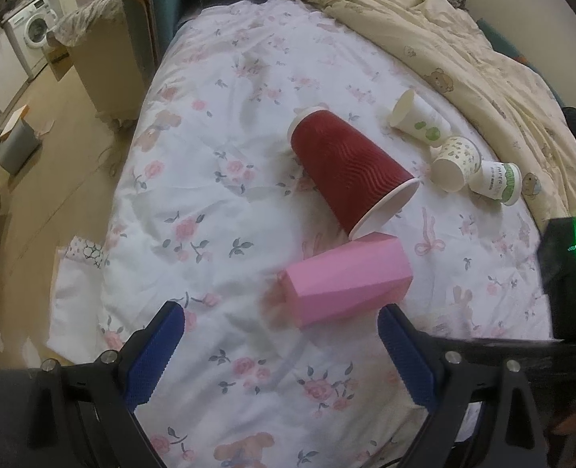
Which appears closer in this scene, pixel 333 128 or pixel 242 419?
pixel 242 419

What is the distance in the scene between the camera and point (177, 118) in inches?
9.47

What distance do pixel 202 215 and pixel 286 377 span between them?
0.164 metres

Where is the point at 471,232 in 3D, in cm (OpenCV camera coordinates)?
(26.5, -0.3, 28.3)

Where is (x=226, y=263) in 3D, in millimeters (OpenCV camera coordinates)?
(-54, 26, 209)

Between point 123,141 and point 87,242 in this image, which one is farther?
point 123,141

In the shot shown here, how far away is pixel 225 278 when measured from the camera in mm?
204

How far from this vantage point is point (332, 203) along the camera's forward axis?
0.220m

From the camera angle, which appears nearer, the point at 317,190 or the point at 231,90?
the point at 317,190

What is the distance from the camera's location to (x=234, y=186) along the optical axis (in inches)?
9.58

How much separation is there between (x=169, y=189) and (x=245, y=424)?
22.4 centimetres

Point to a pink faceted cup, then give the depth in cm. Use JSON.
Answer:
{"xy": [347, 283], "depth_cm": 17.1}

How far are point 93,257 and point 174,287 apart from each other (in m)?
0.465

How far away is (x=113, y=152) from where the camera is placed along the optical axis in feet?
2.456

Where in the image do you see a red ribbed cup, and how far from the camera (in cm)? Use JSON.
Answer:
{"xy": [351, 167], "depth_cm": 19.6}

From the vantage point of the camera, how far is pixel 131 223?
0.195 meters

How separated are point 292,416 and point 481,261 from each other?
310mm

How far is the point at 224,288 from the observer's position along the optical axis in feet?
0.658

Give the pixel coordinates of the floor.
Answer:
(59, 139)

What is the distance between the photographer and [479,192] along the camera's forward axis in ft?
0.967

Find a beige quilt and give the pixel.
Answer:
(479, 60)
